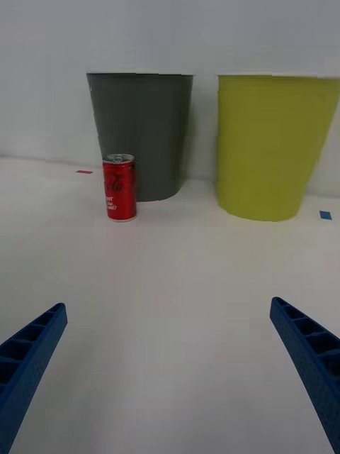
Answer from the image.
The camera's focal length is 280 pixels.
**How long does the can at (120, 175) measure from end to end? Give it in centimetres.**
11.2cm.

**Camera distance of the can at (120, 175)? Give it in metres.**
0.434m.

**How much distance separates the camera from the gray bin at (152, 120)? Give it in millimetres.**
475mm.

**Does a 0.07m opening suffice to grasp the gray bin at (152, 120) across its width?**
No.

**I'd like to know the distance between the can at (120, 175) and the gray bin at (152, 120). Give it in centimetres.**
12.0cm.

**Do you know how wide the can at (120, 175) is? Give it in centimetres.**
4.8cm.

